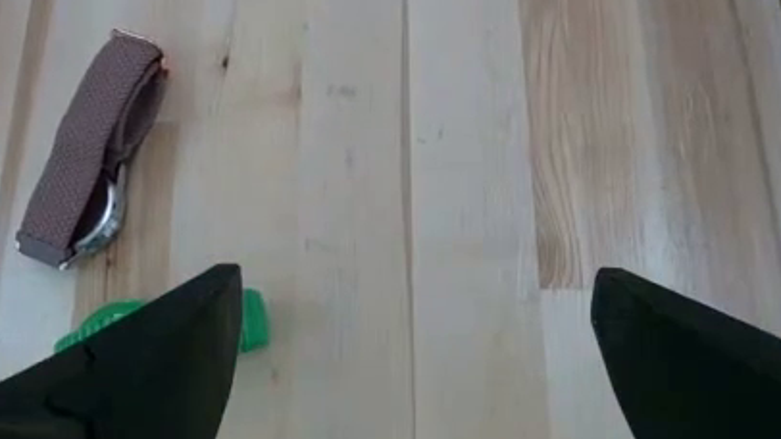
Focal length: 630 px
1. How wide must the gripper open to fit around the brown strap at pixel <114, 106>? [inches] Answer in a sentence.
Width-wise, the brown strap at pixel <114, 106> comes in at 1.0 inches.
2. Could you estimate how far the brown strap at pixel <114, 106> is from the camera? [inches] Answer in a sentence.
The brown strap at pixel <114, 106> has a depth from the camera of 9.4 inches.
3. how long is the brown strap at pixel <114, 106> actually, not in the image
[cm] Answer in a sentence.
At full length, the brown strap at pixel <114, 106> measures close to 9.4 centimeters.
